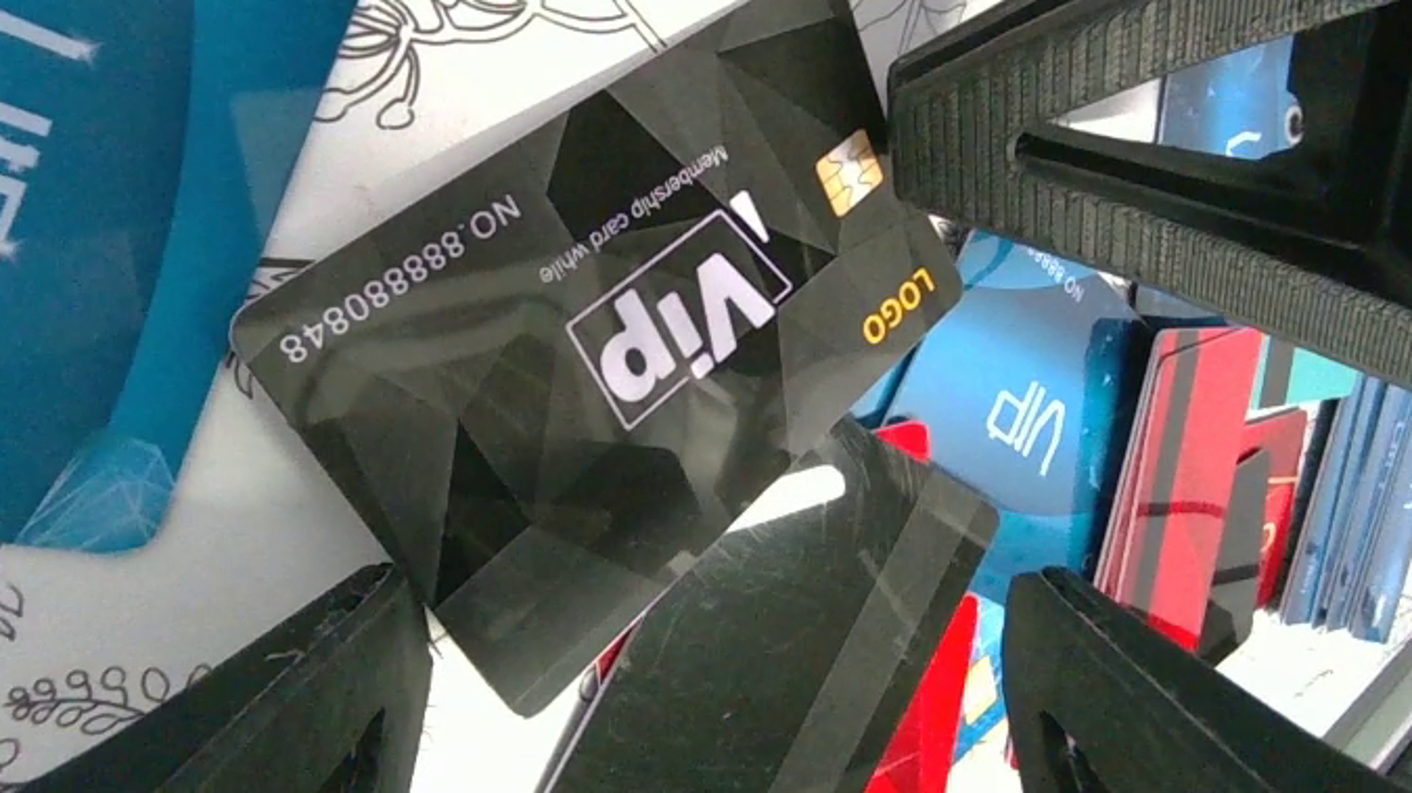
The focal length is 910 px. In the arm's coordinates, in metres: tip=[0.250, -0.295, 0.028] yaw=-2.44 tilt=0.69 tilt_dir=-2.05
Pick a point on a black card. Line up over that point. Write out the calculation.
Black card: at (557, 365)
Spot straight below the gripper: (644, 563)
Gap right in the picture ≈ -0.008 m
Gap up in the picture ≈ 0.025 m
Picture right, in the arm's axes = (cos(yaw), sin(yaw)) = (cos(-2.44), sin(-2.44)) = (-0.764, -0.645)
Picture up, in the arm's axes = (-sin(yaw), cos(yaw)) = (0.645, -0.764)
Move = gap right × picture right + gap up × picture up = -0.008 × (-0.764, -0.645) + 0.025 × (0.645, -0.764) = (0.022, -0.014) m
Goal = tip + move = (0.250, -0.295) + (0.022, -0.014) = (0.272, -0.309) m
Distance to move = √(0.022² + (-0.014)²) = 0.026 m
Lined up before the move (within 0.02 m)? 0.026 ≥ 0.02, so no
